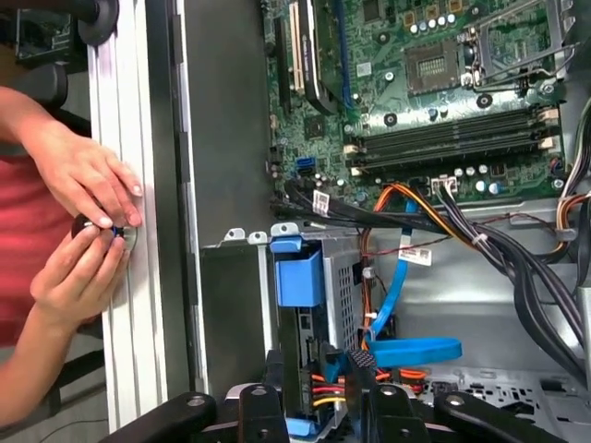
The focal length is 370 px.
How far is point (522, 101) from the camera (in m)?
0.281
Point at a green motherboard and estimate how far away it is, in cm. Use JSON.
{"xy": [389, 103], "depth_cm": 32.4}
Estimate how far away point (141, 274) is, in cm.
47.5
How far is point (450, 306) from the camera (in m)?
0.319
